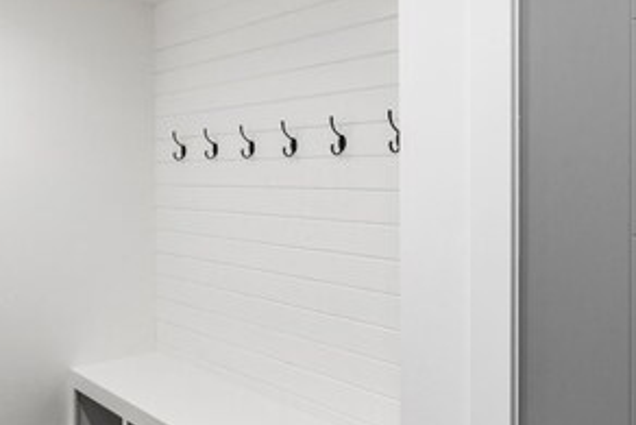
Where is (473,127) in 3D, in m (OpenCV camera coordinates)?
(0.33, -0.18, 1.31)

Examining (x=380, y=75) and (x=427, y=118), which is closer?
(x=427, y=118)

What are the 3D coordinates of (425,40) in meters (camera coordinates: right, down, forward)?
(0.24, -0.39, 1.41)

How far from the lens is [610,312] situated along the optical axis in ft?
3.71

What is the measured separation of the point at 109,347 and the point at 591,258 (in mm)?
3261

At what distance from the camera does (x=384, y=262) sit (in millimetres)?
2595

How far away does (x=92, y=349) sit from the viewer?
376cm

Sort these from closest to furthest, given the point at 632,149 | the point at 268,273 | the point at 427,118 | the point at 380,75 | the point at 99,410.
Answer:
1. the point at 632,149
2. the point at 427,118
3. the point at 380,75
4. the point at 268,273
5. the point at 99,410

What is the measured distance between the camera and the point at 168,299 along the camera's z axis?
3926 millimetres

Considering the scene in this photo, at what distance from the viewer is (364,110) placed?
2659 mm

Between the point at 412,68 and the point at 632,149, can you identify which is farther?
the point at 412,68

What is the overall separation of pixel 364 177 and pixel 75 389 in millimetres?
2149

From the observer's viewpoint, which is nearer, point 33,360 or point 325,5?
point 325,5

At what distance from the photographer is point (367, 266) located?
2671 mm

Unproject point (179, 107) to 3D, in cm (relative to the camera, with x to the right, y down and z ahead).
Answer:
(-80, -62, 377)

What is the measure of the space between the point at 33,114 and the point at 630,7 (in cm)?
321

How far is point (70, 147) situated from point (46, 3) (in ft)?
2.58

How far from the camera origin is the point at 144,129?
397cm

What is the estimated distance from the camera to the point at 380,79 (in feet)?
8.49

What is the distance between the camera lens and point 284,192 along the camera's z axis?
3065 mm

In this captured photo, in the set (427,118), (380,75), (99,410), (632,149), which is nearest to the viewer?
(632,149)

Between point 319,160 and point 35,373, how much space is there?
202 centimetres

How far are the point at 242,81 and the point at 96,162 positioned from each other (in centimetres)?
108
